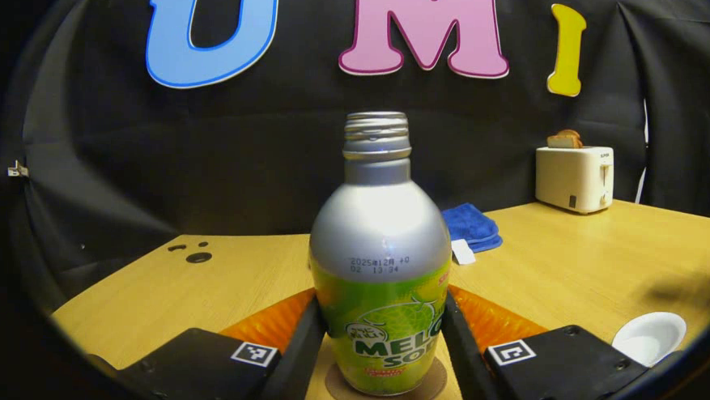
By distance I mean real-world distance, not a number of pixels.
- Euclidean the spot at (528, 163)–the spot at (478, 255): 33.6 cm
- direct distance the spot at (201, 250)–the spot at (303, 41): 48.6 cm
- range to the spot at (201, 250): 45.2 cm
